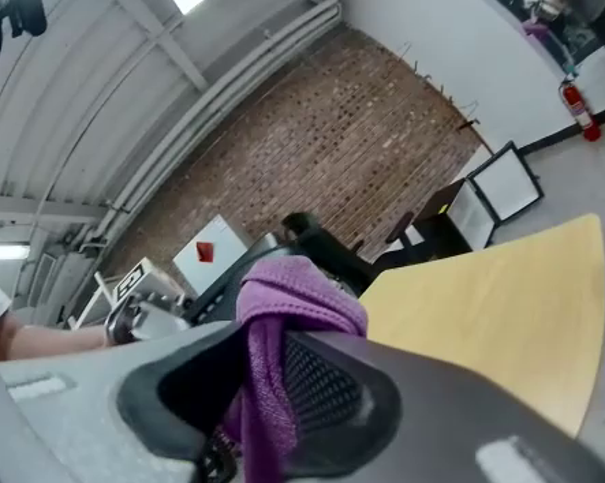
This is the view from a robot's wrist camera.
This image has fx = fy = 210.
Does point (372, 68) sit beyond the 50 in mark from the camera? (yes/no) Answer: yes
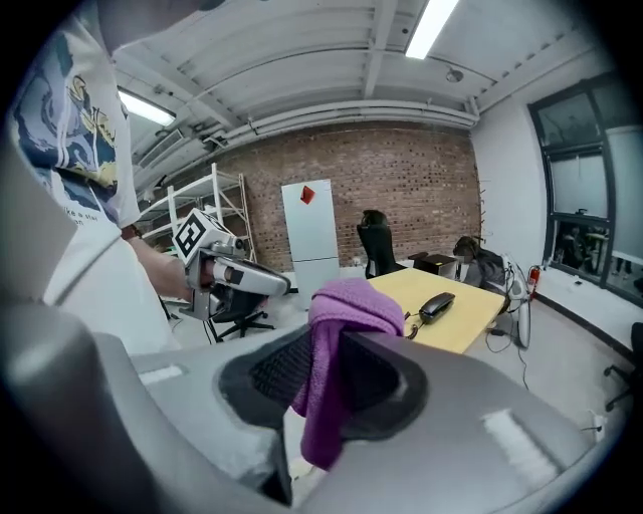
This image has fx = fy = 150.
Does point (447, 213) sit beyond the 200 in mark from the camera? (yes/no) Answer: no
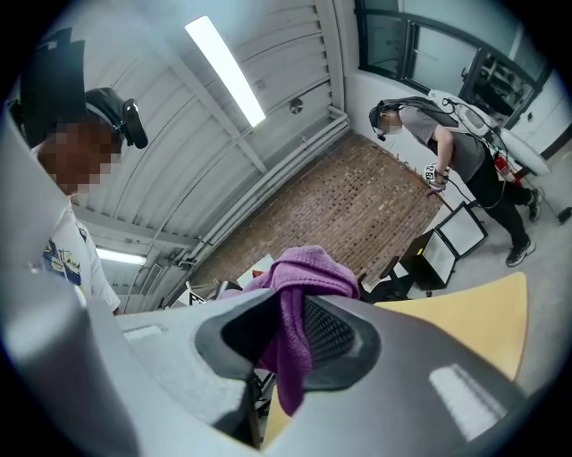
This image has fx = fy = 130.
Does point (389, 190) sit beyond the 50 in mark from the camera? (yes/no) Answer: yes
